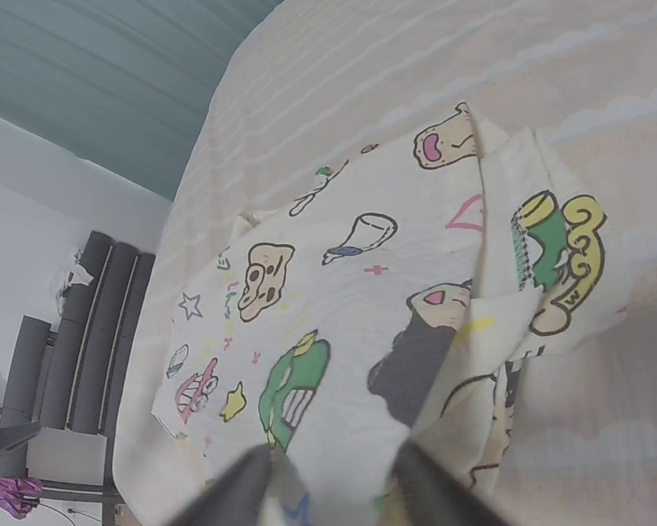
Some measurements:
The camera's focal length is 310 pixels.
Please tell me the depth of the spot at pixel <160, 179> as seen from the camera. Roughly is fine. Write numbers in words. two hundred centimetres
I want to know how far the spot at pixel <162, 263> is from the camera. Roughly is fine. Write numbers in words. fifty-five centimetres
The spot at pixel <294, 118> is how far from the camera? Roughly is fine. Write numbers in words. thirty-seven centimetres
